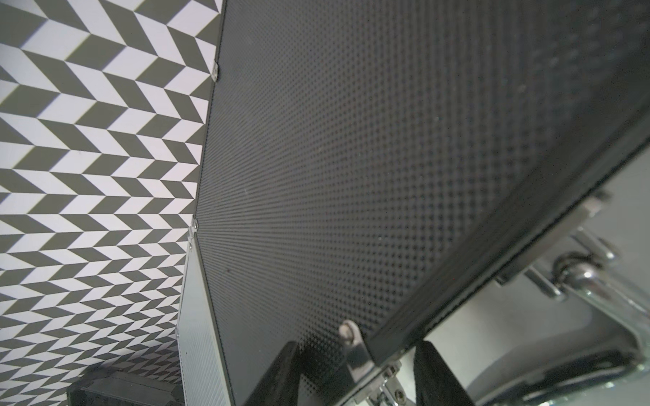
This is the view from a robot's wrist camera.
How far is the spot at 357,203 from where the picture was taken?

Somewhere near 7.7cm.

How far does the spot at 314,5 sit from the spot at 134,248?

Looks like 39.4cm.

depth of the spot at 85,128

The depth is 24.7cm.

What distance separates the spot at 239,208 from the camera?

The spot at 239,208 sits about 15.1cm away.

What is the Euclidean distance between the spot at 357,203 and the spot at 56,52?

Roughly 28.9cm.

